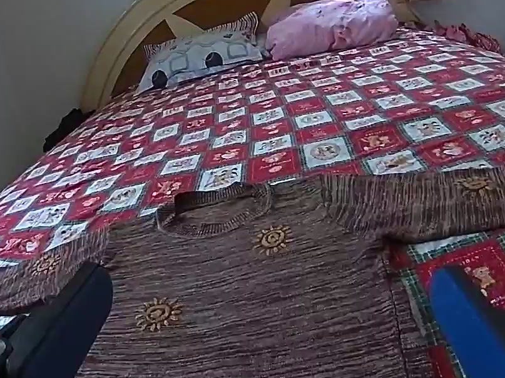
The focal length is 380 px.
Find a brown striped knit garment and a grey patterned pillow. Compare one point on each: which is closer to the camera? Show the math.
Brown striped knit garment: pixel (257, 355), depth: about 29.6 cm
Grey patterned pillow: pixel (184, 59), depth: about 168.5 cm
Depths: 29.6 < 168.5
Closer: brown striped knit garment
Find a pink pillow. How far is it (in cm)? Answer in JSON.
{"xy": [326, 25], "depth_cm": 152.2}
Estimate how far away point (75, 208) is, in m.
0.70
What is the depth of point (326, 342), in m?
0.29
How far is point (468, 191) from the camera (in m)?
0.42
